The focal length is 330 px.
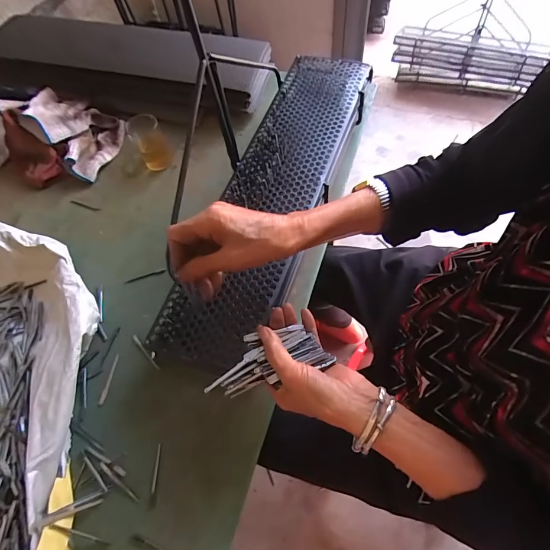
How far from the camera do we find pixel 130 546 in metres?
0.373

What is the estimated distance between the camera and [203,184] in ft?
2.010

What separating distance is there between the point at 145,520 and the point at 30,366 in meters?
0.267

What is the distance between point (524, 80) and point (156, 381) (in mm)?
1846

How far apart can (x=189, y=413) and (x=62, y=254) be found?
1.029 ft

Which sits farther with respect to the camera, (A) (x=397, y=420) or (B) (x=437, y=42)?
(B) (x=437, y=42)

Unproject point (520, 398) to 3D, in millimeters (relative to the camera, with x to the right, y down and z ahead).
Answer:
(182, 91, 238)

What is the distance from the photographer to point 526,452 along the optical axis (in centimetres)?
23.4

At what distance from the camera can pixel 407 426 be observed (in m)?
0.292

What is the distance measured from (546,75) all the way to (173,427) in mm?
510

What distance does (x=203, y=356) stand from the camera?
1.308ft

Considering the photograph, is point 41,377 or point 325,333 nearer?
point 41,377

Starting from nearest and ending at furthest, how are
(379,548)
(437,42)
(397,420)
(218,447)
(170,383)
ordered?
(397,420) < (218,447) < (170,383) < (379,548) < (437,42)

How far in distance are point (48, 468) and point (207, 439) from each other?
0.591 feet

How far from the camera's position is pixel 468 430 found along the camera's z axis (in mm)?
328

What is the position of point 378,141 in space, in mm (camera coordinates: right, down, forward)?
(459, -591, 1481)

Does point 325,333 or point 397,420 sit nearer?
point 397,420

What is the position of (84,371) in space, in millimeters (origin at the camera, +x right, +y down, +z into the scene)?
(-266, 136, 472)

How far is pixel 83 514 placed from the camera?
0.384 m

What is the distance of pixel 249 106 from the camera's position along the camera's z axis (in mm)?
668

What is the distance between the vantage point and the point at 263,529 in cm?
84.6

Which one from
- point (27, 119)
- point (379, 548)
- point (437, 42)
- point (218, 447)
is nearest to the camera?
point (218, 447)

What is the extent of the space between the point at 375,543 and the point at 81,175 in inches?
41.33
